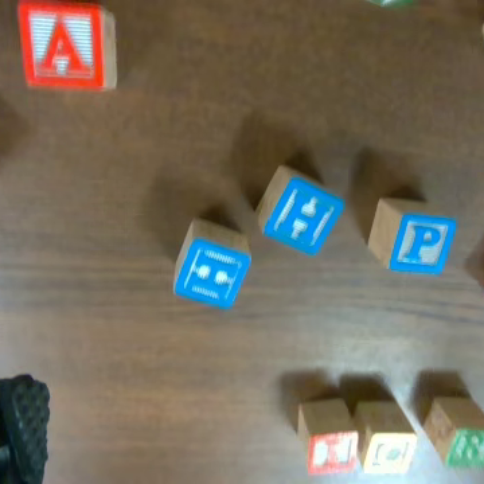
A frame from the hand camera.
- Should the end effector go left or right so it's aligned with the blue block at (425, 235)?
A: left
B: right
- B
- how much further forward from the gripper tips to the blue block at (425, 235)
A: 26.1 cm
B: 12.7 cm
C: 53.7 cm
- B
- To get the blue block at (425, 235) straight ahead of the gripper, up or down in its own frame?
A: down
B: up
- A
